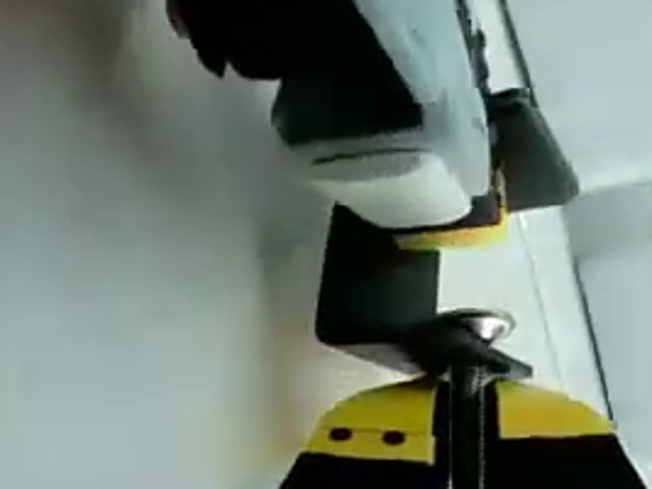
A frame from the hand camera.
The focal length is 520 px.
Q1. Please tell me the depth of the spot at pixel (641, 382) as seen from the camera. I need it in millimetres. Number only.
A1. 609

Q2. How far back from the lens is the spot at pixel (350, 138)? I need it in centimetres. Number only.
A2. 6.7

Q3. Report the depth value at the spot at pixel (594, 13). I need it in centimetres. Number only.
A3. 59.2

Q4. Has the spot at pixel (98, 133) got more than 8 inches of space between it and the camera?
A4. no

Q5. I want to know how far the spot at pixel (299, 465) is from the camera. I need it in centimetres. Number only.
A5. 8.4

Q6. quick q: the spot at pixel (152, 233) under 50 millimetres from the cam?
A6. no

